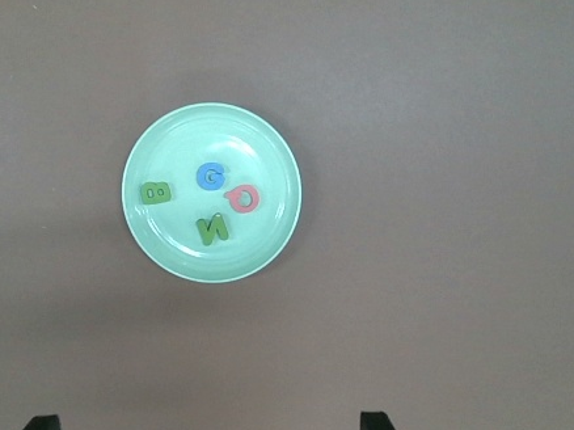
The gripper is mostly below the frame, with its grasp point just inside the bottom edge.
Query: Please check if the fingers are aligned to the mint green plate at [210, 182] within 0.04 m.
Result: No
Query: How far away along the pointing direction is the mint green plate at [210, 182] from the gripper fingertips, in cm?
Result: 42.5 cm
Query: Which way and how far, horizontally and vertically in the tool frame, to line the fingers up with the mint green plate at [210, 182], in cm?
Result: Left: 2.4 cm, up: 7.4 cm
